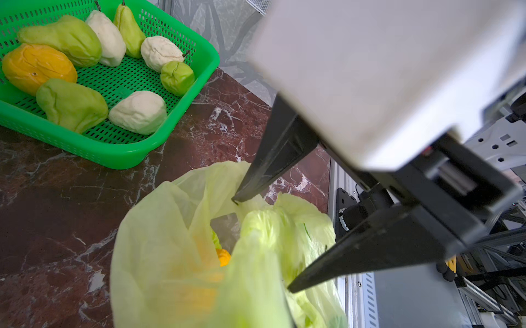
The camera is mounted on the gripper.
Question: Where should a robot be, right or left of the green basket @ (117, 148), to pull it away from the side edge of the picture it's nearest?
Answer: right

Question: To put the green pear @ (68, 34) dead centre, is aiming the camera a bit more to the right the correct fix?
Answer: no

